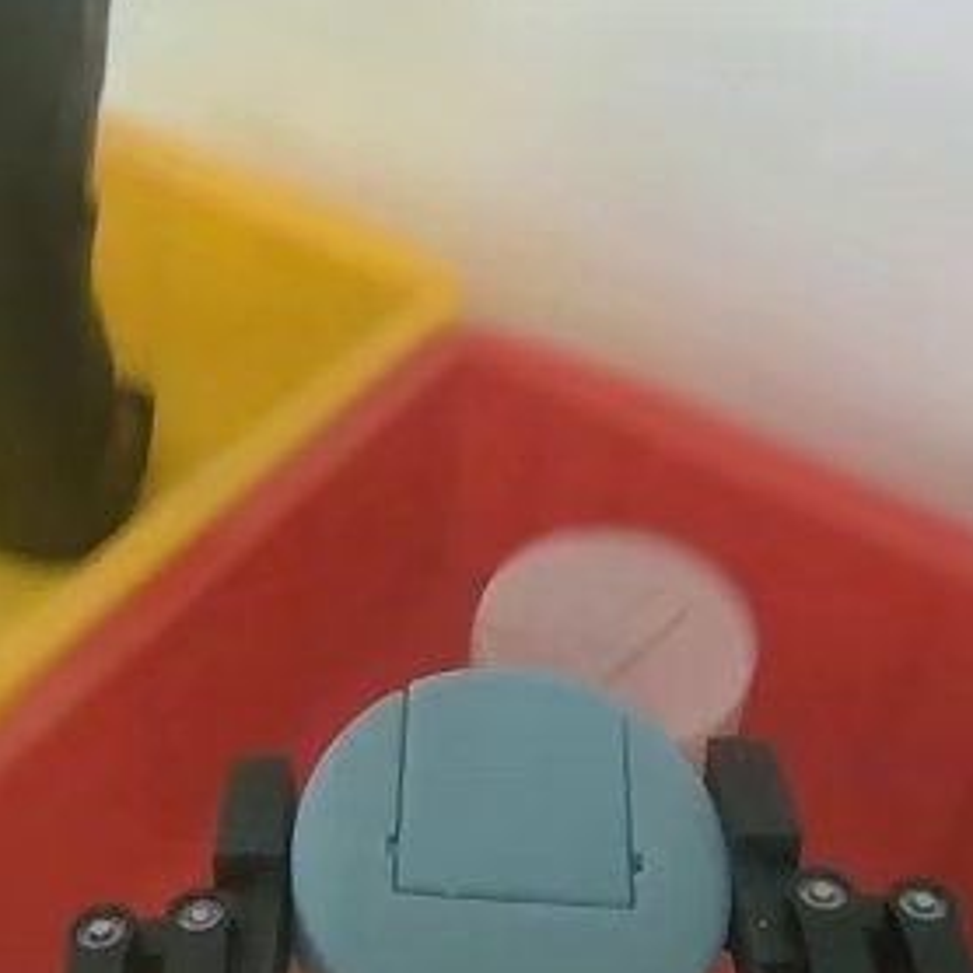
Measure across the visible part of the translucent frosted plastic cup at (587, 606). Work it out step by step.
True size ~ 4.8 cm
Opposite edges: (497, 567), (750, 678)
Apparent size = sqrt((750 - 497)**2 + (678 - 567)**2) = 276 px
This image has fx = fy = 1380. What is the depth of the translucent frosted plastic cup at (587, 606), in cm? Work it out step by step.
Distance = focal length * true size / apparent size = 1380 * 4.8 / 276 = 24.0 cm
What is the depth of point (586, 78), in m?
0.320
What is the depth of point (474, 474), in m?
0.327
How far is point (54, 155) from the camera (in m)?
0.270
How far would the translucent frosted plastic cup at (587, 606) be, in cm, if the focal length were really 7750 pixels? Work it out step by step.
Distance = focal length * true size / apparent size = 7750 * 4.8 / 276 = 134.8 cm
